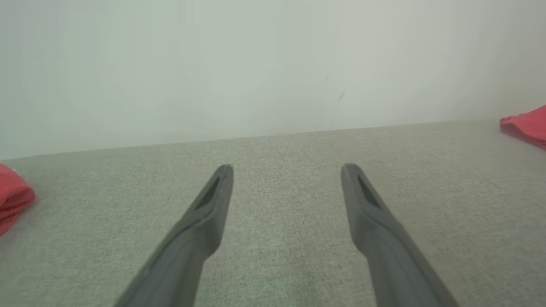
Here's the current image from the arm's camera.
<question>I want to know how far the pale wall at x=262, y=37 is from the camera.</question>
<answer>I'd estimate 43.9 centimetres.</answer>
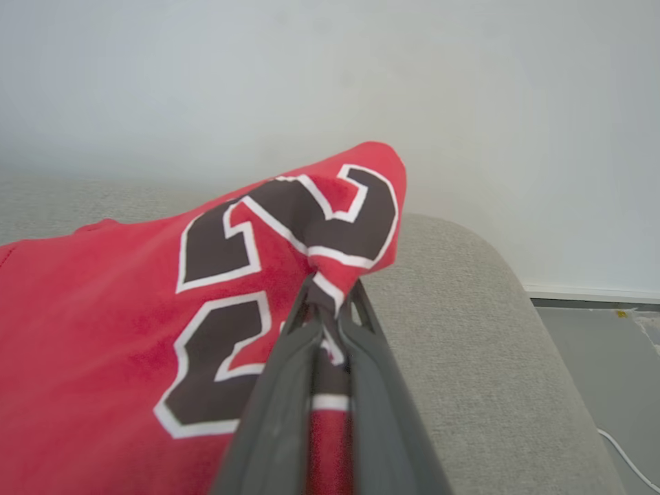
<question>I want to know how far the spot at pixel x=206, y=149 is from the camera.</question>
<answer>I'd estimate 37.1 centimetres.</answer>
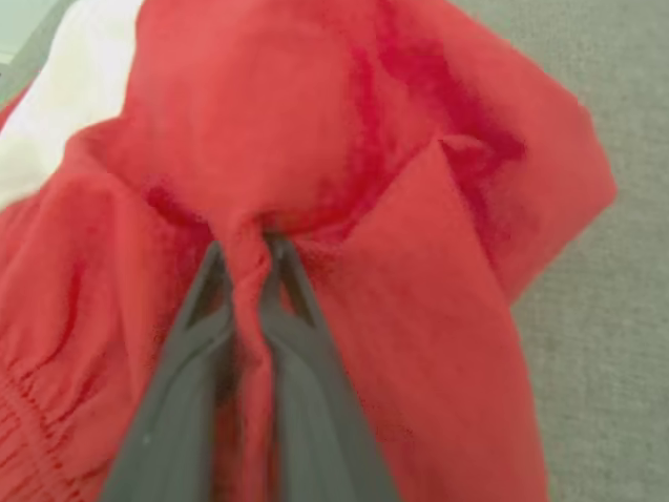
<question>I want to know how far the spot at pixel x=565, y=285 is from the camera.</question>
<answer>I'd estimate 14.1 centimetres.</answer>
